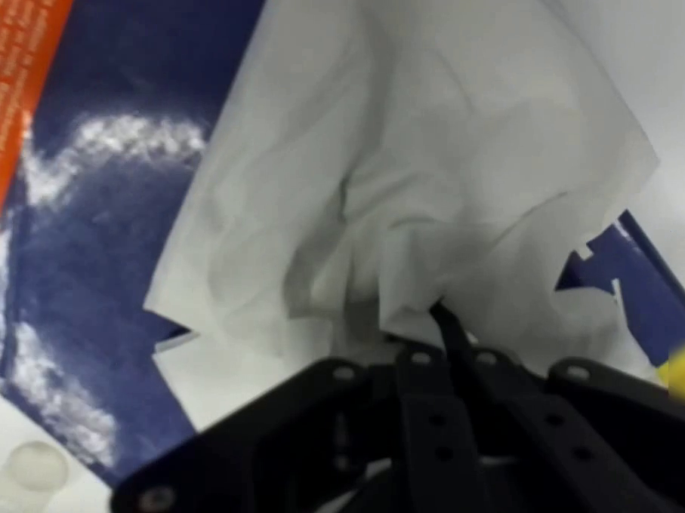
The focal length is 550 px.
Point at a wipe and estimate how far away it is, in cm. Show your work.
Location: (419, 159)
Edge pixels: (199, 168), (637, 191)
Size in pixels = √((637 - 199)² + (191 - 168)²) = 439 px
Physical size ≈ 12.0 cm
Depth = focal length · physical size / size in pixels = 550 · 12.0 / 439 = 15.0 cm
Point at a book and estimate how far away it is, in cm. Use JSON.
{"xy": [96, 248], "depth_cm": 15.5}
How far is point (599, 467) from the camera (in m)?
0.085
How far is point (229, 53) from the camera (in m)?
0.143
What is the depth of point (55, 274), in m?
0.156
